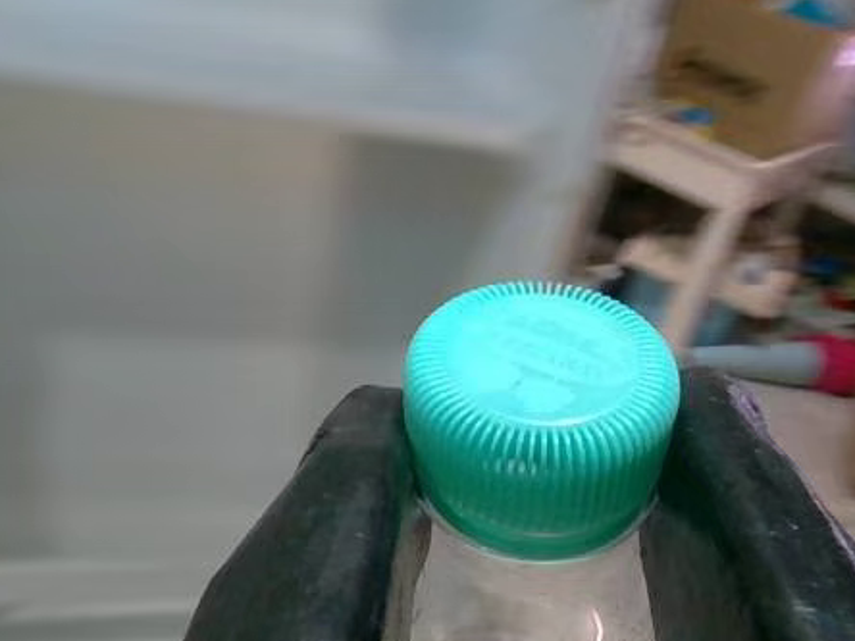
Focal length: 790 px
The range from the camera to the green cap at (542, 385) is 8 centimetres.
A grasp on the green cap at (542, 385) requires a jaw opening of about 3 centimetres.
